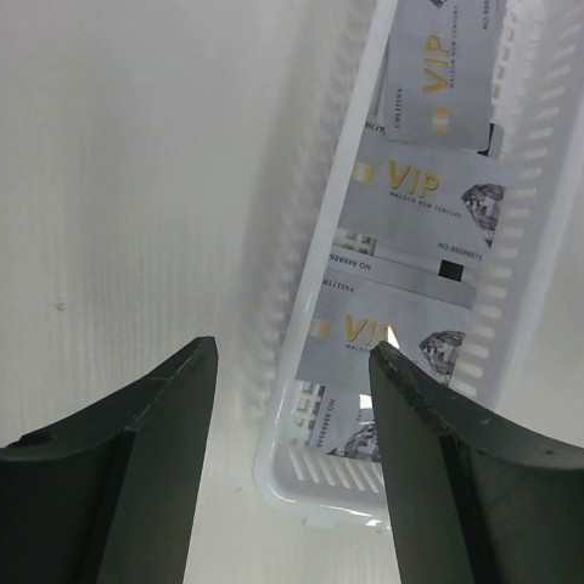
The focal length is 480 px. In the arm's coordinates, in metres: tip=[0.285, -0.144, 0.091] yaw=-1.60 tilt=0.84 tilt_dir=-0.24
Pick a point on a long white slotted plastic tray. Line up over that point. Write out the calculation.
Long white slotted plastic tray: at (557, 43)
Spot straight below the gripper: (254, 325)
Gap right in the picture: about 0.141 m
Gap up in the picture: about 0.133 m
Picture right, in the arm's axes = (cos(yaw), sin(yaw)) = (cos(-1.60), sin(-1.60)) = (-0.029, -1.000)
Picture up, in the arm's axes = (-sin(yaw), cos(yaw)) = (1.000, -0.029)
Move = gap right * picture right + gap up * picture up = 0.141 * (-0.029, -1.000) + 0.133 * (1.000, -0.029) = (0.129, -0.145) m
New position = tip + move = (0.285, -0.144) + (0.129, -0.145) = (0.414, -0.289) m
Distance to move = sqrt(0.129^2 + (-0.145)^2) = 0.194 m
Lined up already (within 0.02 m)? 0.194 >= 0.02, so no
